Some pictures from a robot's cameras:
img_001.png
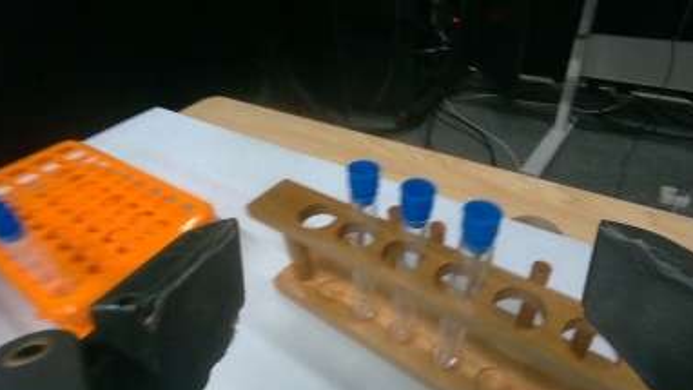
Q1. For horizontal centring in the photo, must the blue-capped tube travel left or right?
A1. left

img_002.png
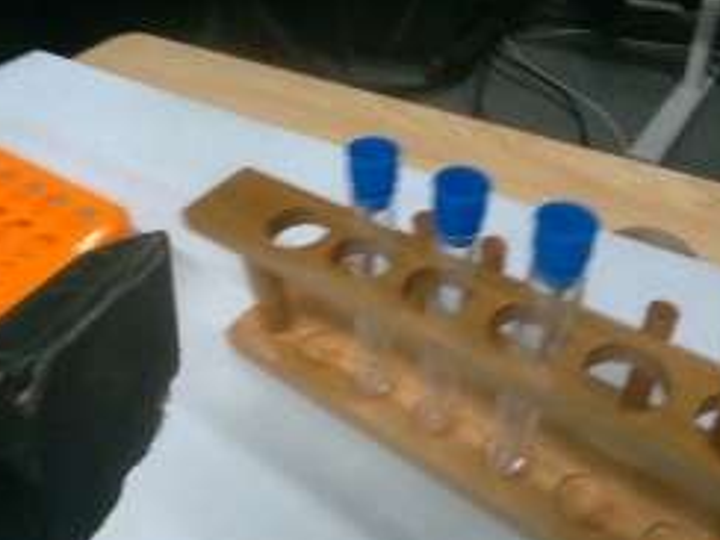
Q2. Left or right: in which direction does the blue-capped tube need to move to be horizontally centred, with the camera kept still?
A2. left

